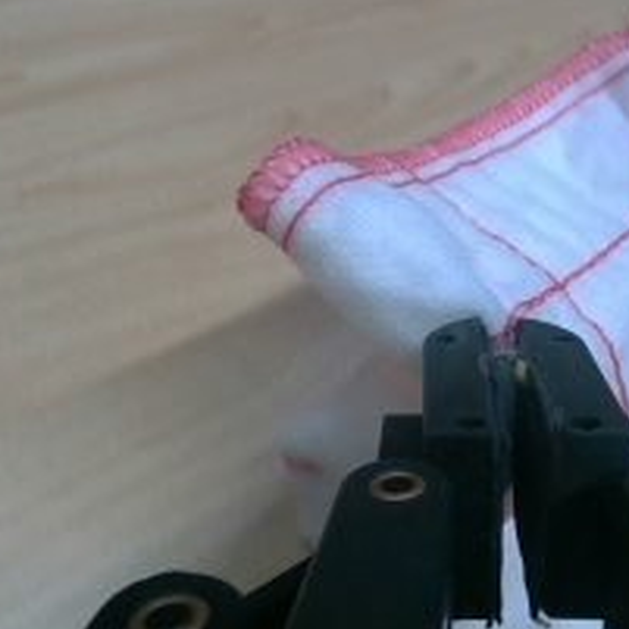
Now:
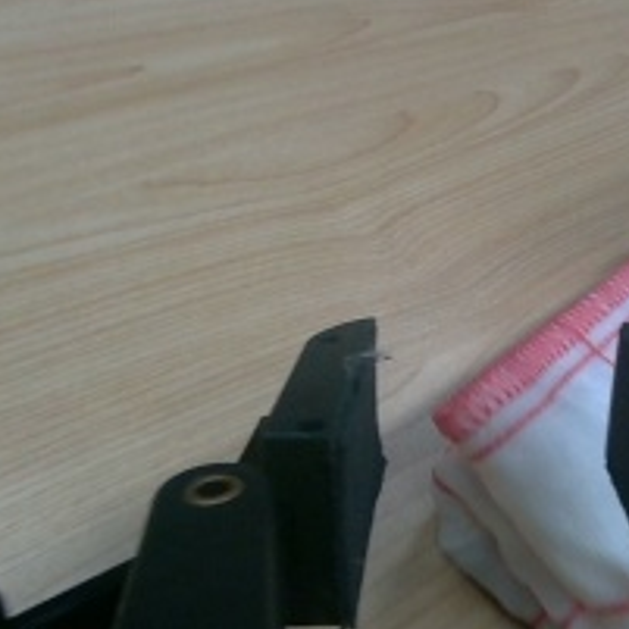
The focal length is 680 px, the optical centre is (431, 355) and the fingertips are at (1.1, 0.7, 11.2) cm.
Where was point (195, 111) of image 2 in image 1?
[76, 115]
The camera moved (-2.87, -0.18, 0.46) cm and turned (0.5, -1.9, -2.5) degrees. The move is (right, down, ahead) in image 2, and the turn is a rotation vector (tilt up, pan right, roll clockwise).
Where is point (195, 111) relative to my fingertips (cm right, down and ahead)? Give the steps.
Same point in image 1: (76, 115)
Lens distortion: small
With the camera's turn undone = (76, 115) rotated by (-0.5, 1.9, 2.5) degrees = (116, 111)
Parallax in x = 116 - 195 = -79 px
Pixels from centre = 116 - 431 = -315 px
Depth = (focal length × move right - pixels from centre × move ahead) / parallax = (680 × (-2.87) - (-315) × 0.46) / (-79) = (-1951.6 - (-144.9)) / (-79) = -1806.7 / (-79) = 22.9 cm
Right of the camera = (x - centre x) × depth / focal length = (195 - 431) × 22.9 / 680 = -7.9 cm
Down from the camera = (y - centre y) × depth / focal length = (111 - 355) × 22.9 / 680 = -8.2 cm
Offset = (right, down, depth) - fingertips = (-7.9, -8.2, 22.9) - (1.1, 0.7, 11.2) = (-9.0, -8.9, 11.7) cm
Between the fingers? no
